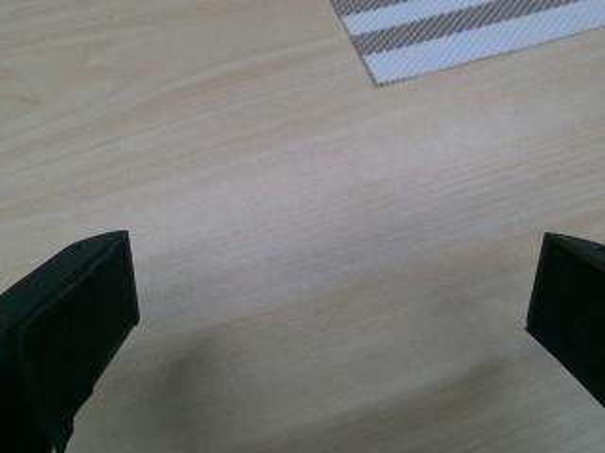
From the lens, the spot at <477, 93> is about 14.1 centimeters away.
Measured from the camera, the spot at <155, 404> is 10.2 centimeters away.
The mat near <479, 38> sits 15.1 centimeters from the camera.
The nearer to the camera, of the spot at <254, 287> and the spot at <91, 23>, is the spot at <254, 287>.
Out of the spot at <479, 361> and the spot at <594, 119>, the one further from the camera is the spot at <594, 119>.
